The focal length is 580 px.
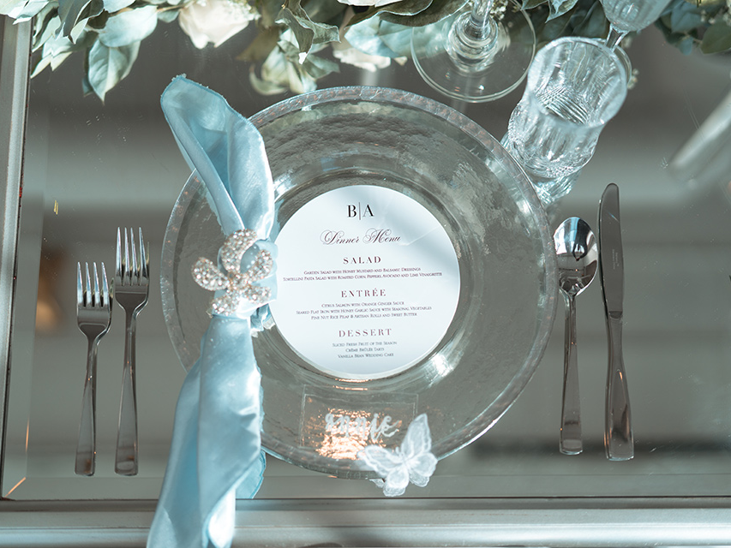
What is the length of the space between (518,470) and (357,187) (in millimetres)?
322

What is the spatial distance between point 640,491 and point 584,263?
0.23 meters

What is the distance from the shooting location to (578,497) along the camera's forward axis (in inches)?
21.9

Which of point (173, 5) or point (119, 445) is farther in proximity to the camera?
point (173, 5)

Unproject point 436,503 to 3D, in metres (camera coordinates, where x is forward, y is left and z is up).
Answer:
(0.56, -0.07, -0.22)

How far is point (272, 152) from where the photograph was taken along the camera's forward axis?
594mm

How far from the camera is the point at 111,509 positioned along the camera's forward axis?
55 centimetres

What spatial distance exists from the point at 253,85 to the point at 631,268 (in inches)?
18.1

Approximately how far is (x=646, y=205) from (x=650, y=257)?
58 mm

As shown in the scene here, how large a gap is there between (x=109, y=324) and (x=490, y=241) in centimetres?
39

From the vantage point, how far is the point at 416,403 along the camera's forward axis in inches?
21.7

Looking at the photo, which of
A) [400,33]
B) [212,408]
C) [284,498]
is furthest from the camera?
[400,33]

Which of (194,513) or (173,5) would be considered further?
(173,5)

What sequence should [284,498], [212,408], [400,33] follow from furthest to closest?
[400,33]
[284,498]
[212,408]

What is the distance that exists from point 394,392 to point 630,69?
17.9 inches

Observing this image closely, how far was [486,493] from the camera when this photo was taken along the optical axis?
1.85 ft

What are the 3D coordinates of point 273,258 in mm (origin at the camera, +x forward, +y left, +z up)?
(498, 78, 13)

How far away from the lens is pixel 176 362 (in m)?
0.59

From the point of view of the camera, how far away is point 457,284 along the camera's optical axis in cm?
57

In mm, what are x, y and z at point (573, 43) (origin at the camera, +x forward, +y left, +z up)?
(581, -208, 231)

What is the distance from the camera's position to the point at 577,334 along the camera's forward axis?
589mm

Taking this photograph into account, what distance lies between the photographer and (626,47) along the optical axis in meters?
0.67
